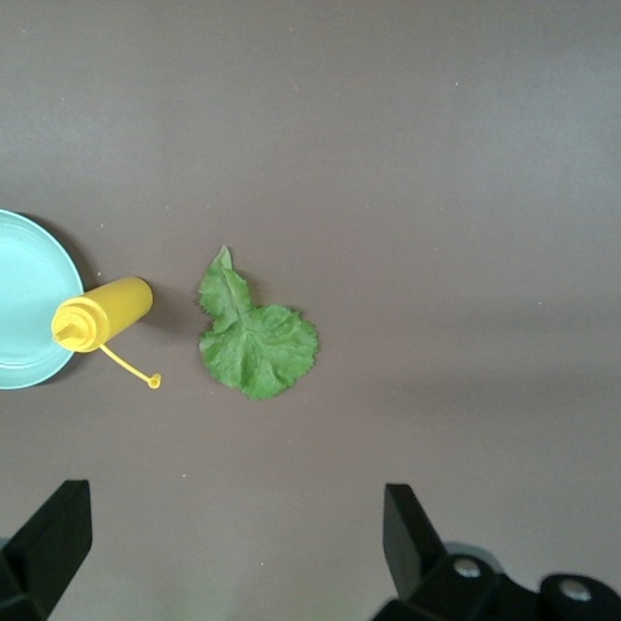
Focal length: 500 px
TCP approach distance the lettuce (centimetres) ... 39
